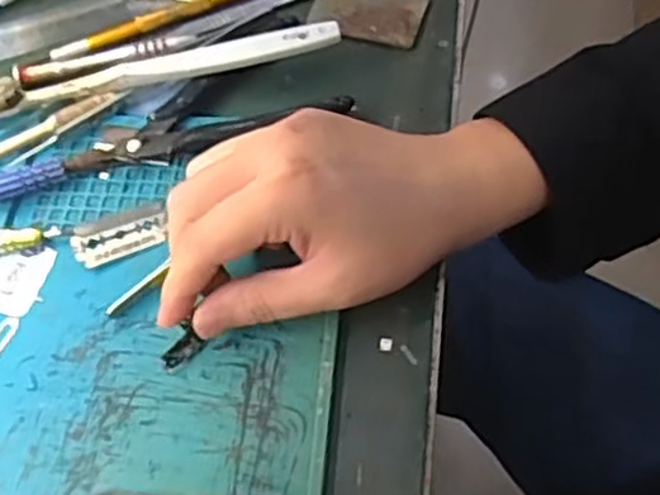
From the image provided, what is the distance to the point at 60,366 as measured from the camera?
360mm

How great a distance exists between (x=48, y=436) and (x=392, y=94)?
22.2cm

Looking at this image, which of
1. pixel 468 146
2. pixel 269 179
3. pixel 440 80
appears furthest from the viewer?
pixel 440 80

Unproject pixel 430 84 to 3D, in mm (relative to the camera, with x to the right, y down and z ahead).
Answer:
(51, -84, 411)

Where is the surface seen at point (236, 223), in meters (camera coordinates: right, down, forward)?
(-0.035, -0.010, 0.313)

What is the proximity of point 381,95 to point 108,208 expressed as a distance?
0.14 m

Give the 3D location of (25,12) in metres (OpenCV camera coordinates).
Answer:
(-0.169, -0.133, 0.461)

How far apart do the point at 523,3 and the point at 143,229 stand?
147.9 centimetres

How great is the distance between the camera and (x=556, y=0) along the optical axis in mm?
1683

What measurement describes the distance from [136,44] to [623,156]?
0.836ft

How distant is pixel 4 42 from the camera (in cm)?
45.1

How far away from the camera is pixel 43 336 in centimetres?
36.6

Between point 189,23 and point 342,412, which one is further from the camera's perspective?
point 189,23

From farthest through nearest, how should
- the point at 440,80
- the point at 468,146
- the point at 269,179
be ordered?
the point at 440,80 > the point at 468,146 > the point at 269,179

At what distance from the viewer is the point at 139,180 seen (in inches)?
15.75

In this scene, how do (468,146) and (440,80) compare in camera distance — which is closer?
(468,146)

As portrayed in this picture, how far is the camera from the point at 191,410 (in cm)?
34.5

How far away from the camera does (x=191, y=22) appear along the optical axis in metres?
0.44

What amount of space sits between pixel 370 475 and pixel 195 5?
0.870 ft

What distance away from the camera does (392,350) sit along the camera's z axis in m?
0.35

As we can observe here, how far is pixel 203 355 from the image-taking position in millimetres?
354

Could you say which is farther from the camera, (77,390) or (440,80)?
(440,80)

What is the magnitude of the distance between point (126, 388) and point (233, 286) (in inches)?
2.57
